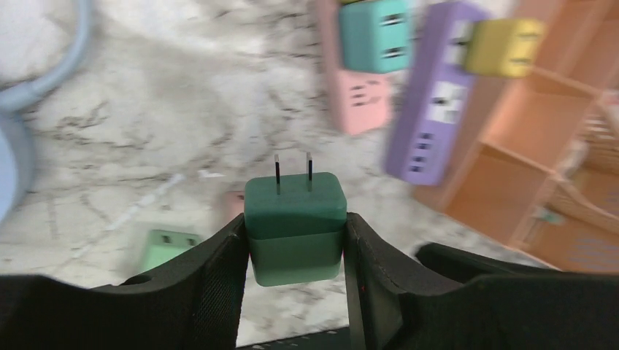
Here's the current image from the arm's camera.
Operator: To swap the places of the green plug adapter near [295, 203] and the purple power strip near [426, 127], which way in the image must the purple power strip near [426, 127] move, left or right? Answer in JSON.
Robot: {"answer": "left"}
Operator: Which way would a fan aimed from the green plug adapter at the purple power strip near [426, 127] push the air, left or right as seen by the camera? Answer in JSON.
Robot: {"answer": "right"}
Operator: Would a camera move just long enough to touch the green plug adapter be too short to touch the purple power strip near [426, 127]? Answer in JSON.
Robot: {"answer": "yes"}
